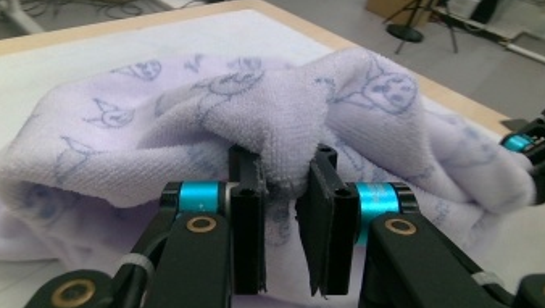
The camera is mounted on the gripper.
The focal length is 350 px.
The vector from the surface at column 26, row 0 to the surface at column 341, row 278 has a length of 235.6 centimeters.
Going straight from the surface at column 99, row 70 to the surface at column 329, row 157 covers 29.8 centimeters.
From the viewpoint of this photo, the surface at column 99, row 70 is 32.0 centimeters away.
